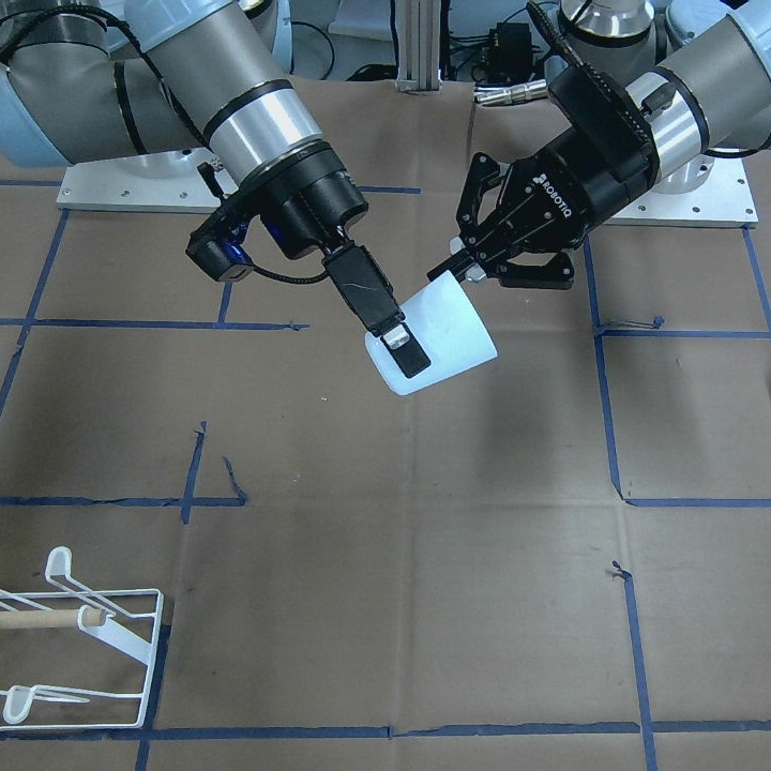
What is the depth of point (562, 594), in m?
0.809
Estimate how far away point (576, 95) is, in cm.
50.4
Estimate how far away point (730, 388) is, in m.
0.949
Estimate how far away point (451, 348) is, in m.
0.560
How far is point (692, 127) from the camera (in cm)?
55.3
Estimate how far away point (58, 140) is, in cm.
59.9
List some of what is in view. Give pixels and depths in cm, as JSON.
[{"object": "white wire cup rack", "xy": [69, 655], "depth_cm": 75.2}]
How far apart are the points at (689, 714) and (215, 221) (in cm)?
64.3
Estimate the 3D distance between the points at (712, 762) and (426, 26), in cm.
101.7
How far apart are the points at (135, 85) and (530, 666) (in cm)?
64.7
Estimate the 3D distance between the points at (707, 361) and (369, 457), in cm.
45.1
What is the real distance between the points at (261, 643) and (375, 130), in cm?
76.9
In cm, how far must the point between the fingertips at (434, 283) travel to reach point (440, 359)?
6.8
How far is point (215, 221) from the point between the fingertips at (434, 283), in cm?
16.8
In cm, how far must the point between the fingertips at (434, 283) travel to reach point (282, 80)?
18.3
